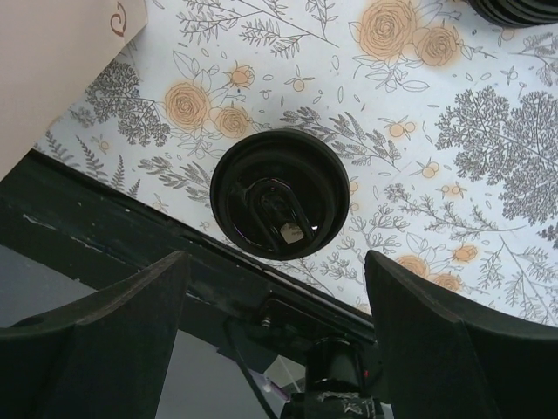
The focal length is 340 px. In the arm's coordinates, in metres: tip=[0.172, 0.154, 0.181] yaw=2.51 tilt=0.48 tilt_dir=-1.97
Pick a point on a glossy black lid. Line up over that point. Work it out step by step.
Glossy black lid: at (280, 194)
Where the gripper would land: (289, 206)
Error right in the picture ≈ -0.005 m
Error up in the picture ≈ 0.006 m
Picture right, in the arm's axes = (cos(yaw), sin(yaw)) = (cos(2.51), sin(2.51)) = (-0.807, 0.590)
Picture up, in the arm's axes = (-sin(yaw), cos(yaw)) = (-0.590, -0.807)
Move = error right × picture right + error up × picture up = -0.005 × (-0.807, 0.590) + 0.006 × (-0.590, -0.807) = (0.000, -0.008) m
New position = tip + move = (0.172, 0.154) + (0.000, -0.008) = (0.172, 0.146) m
Distance to move = √(0.000² + (-0.008)²) = 0.008 m
Lined up already (within 0.02 m)? 0.008 < 0.02, so yes
